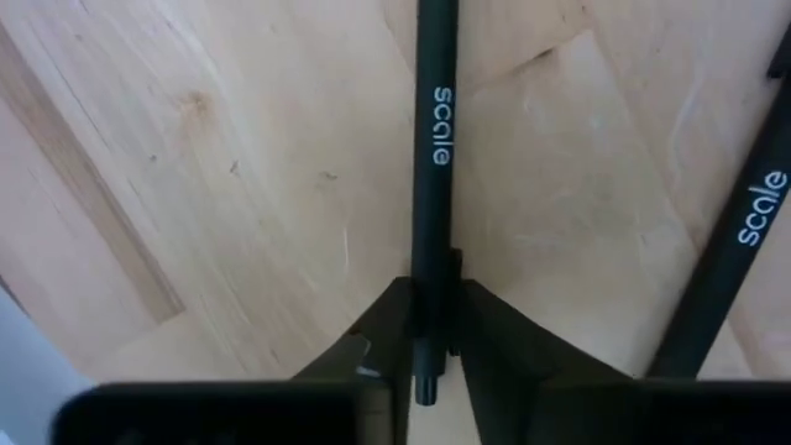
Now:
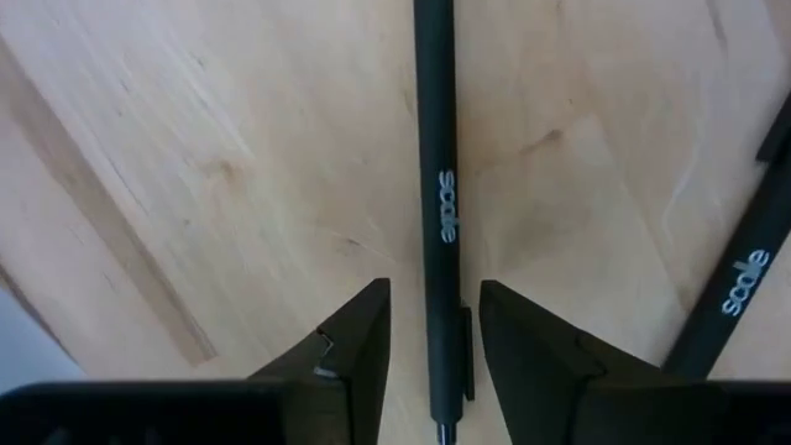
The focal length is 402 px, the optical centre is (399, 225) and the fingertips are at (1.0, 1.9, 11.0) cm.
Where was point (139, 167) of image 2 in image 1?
[95, 91]
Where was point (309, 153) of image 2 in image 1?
[284, 74]
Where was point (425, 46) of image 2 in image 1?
out of view
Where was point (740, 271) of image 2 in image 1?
[757, 194]
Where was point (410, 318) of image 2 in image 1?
[394, 257]
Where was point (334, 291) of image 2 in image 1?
[312, 232]
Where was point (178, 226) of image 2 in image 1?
[143, 161]
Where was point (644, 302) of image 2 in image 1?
[650, 242]
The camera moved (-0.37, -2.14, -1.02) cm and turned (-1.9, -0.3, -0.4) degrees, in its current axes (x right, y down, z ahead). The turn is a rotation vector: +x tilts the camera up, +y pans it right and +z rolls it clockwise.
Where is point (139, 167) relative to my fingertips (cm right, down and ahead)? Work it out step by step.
Same point in image 1: (95, 91)
Lens distortion: small
Corrected for the turn = (95, 91) rotated by (1.9, 0.3, 0.4) degrees = (96, 74)
Parallax in y = 74 - 167 = -93 px
Pixels from centre = 74 - 225 = -151 px
Depth = (focal length · move down - pixels from centre · move ahead) / parallax = (402 · (-2.14) - (-151) · (-1.02)) / (-93) = (-860.28 - 154.02) / (-93) = -1014.3 / (-93) = 10.9 cm
Right of the camera = (x - centre x) · depth / focal length = (139 - 399) · 10.9 / 402 = -7.0 cm
Down from the camera = (y - centre y) · depth / focal length = (167 - 225) · 10.9 / 402 = -1.6 cm
Offset = (right, down, depth) - fingertips = (-7.0, -1.6, 10.9) - (1.0, 1.9, 11.0) = (-8.0, -3.5, -0.1) cm
Between the fingers? no
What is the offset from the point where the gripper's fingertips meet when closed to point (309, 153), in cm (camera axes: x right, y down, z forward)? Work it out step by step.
Same point in image 1: (284, 74)
Lens distortion: small
Corrected for the turn = (284, 74) rotated by (1.9, 0.3, 0.4) degrees = (286, 58)
Parallax in y = 58 - 153 = -95 px
Pixels from centre = 58 - 225 = -167 px
Depth = (focal length · move down - pixels from centre · move ahead) / parallax = (402 · (-2.14) - (-167) · (-1.02)) / (-95) = (-860.28 - 170.34) / (-95) = -1030.62 / (-95) = 10.8 cm
Right of the camera = (x - centre x) · depth / focal length = (309 - 399) · 10.8 / 402 = -2.4 cm
Down from the camera = (y - centre y) · depth / focal length = (153 - 225) · 10.8 / 402 = -1.9 cm
Offset = (right, down, depth) - fingertips = (-2.4, -1.9, 10.8) - (1.0, 1.9, 11.0) = (-3.4, -3.8, -0.2) cm
Between the fingers? no
